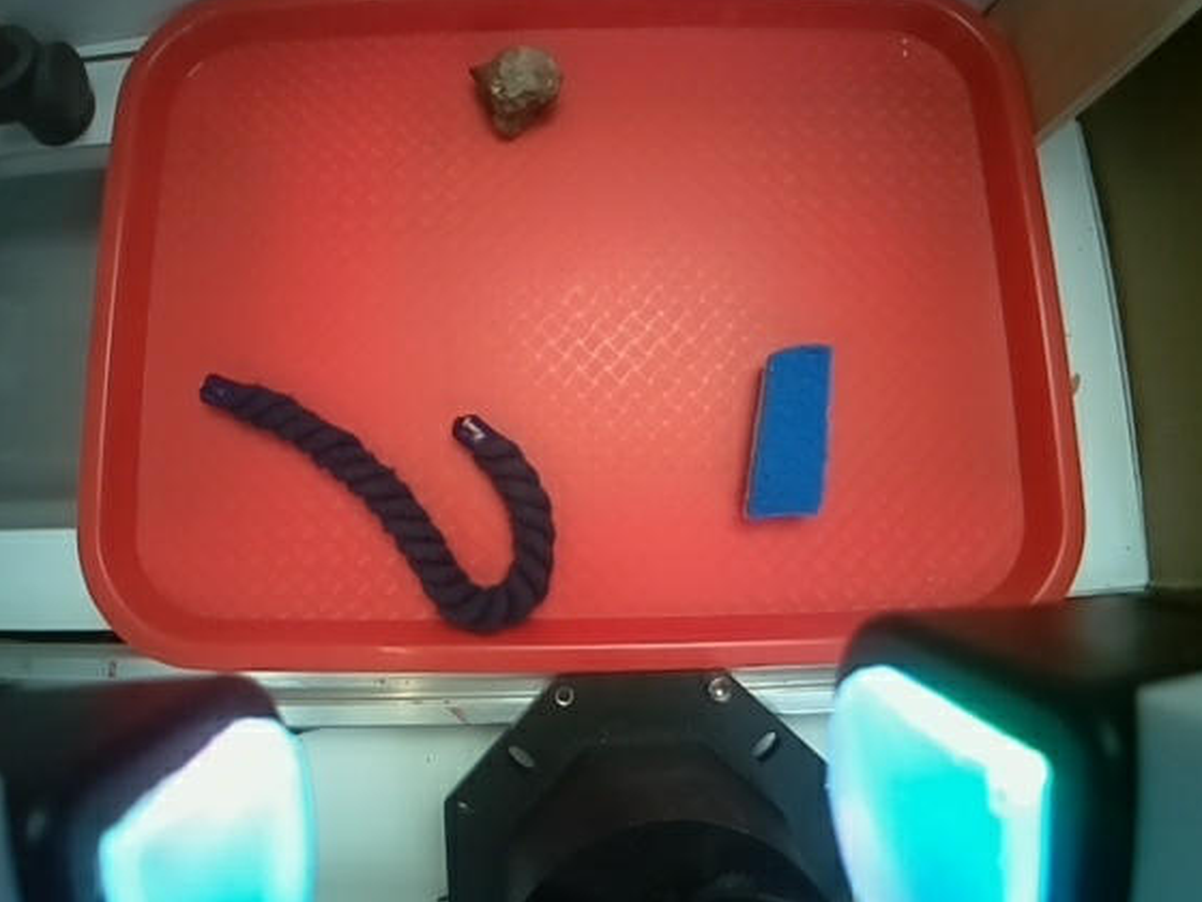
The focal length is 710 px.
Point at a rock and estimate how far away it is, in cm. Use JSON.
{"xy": [520, 91], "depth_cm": 29.2}
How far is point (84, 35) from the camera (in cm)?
32.4
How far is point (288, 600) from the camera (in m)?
0.285
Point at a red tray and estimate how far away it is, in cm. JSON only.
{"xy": [567, 553], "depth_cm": 28.9}
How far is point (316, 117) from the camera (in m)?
0.315
